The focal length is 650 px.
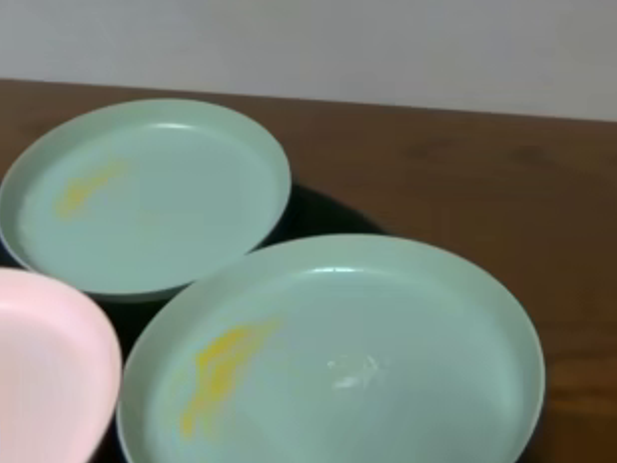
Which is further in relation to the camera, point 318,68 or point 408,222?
point 318,68

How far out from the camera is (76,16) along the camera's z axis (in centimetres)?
58.9

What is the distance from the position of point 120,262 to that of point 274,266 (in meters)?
0.094

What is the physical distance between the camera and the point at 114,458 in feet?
0.929

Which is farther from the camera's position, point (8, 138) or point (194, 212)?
point (8, 138)

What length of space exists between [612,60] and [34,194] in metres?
0.457

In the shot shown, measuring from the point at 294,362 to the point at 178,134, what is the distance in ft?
0.700

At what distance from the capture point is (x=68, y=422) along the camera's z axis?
0.292 meters

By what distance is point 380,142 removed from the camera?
534 millimetres

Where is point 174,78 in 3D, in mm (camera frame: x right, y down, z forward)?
(-128, -147, 609)

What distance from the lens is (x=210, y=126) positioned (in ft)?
1.517

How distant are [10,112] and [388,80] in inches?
13.60

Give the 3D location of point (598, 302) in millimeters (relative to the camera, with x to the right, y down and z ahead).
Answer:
(166, 40, 378)

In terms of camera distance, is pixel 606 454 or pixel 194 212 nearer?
pixel 606 454

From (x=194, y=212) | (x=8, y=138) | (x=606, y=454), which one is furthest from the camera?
(x=8, y=138)

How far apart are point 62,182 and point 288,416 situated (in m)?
0.229

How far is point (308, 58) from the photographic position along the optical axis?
22.58 inches

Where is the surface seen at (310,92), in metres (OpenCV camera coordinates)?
(0.002, -0.129, 0.593)

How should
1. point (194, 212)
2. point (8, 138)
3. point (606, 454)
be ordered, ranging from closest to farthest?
point (606, 454) < point (194, 212) < point (8, 138)

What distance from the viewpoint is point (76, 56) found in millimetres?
612

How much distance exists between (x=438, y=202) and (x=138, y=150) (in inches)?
8.41

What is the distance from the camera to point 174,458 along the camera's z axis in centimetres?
27.7

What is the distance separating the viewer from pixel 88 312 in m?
0.326
